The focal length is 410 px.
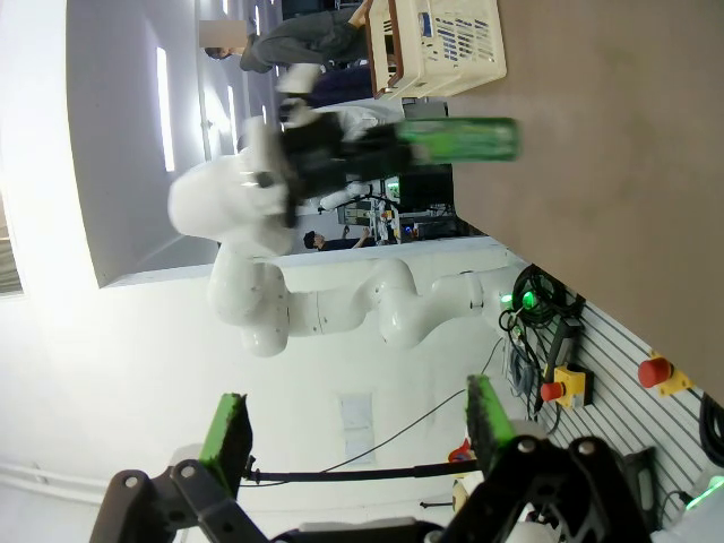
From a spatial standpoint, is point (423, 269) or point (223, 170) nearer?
point (223, 170)

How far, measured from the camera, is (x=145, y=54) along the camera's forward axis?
2476 mm

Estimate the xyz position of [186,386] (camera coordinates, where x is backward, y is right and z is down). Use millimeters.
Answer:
(-2095, -993, 602)

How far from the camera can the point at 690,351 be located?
12.28 inches

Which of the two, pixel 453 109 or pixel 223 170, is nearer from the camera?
pixel 223 170

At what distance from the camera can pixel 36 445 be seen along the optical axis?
2.226 metres

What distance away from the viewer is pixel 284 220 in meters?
0.482

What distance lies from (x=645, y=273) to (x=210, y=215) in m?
0.515

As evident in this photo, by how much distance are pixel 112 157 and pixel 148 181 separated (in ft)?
1.579

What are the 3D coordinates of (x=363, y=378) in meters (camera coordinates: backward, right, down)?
(-2.127, 0.008, 0.528)

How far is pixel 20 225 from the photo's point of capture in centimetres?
177.1

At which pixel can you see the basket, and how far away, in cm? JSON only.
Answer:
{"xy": [447, 46], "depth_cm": 62.5}

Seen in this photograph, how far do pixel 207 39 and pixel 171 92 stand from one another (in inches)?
71.37

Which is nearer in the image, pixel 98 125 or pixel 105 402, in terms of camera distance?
pixel 98 125

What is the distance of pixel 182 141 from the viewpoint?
325.4cm

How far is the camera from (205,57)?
3.706 m

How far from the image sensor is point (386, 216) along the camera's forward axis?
3.222m

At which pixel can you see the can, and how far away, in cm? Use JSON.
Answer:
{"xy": [458, 138], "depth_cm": 40.3}

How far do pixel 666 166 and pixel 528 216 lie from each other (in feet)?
1.164
